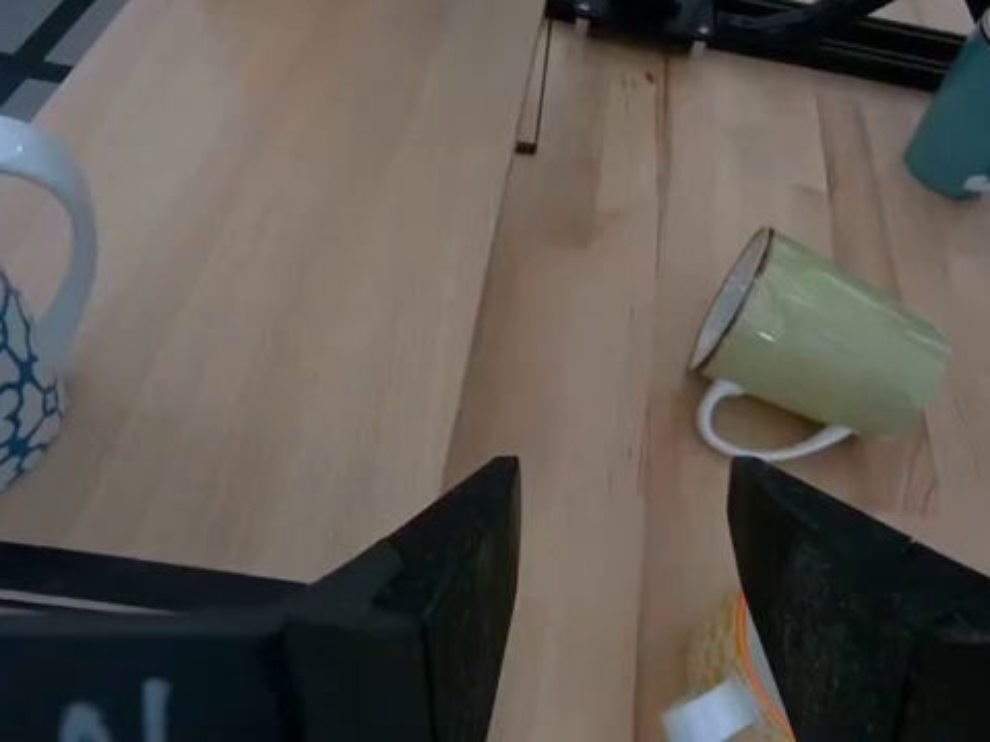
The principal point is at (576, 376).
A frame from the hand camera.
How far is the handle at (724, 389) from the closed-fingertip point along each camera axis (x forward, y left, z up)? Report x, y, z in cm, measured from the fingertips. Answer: (28.2, -7.7, 1.2)
